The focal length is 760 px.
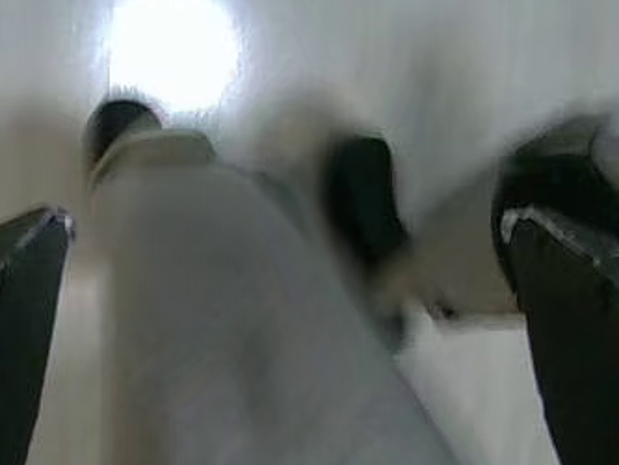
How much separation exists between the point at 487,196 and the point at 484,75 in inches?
11.87

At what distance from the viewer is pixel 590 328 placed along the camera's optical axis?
9.3 centimetres

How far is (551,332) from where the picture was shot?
0.106 meters

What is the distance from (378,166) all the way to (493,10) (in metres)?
0.170

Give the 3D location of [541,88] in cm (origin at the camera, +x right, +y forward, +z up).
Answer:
(20.8, 69.0, 13.0)

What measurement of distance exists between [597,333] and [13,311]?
6.7 cm

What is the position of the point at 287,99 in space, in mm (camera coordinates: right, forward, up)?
(-20, 631, 112)

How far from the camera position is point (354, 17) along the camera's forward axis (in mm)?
637

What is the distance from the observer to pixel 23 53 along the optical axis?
1.860 feet

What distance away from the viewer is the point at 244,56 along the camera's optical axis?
23.92 inches

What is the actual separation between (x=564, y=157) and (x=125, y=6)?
1.220 feet

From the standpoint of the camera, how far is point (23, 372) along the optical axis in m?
0.089

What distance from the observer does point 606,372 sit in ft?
0.294

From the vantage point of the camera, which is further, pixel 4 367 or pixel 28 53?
pixel 28 53

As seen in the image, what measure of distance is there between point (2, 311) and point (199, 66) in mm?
540

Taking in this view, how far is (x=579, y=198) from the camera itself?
34.1cm

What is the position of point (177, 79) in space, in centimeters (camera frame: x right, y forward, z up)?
(-10.7, 59.9, 12.4)

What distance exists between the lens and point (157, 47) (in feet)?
1.928

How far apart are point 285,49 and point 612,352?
56.4 cm
